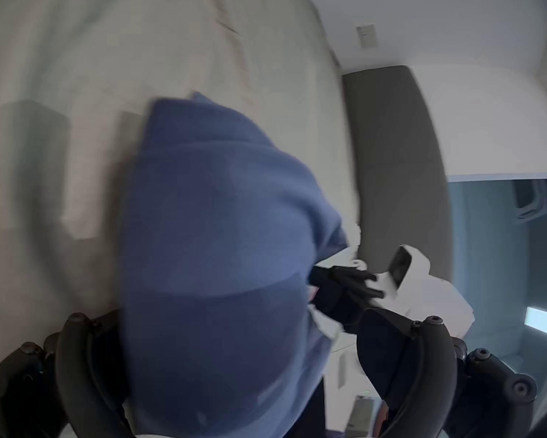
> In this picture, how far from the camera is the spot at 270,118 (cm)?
18.5 centimetres.
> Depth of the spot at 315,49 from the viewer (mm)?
440 millimetres.
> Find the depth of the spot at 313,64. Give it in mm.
388 millimetres.
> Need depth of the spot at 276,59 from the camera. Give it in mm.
200 millimetres.
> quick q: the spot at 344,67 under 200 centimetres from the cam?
Yep.
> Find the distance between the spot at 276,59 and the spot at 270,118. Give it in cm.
9.5 centimetres.
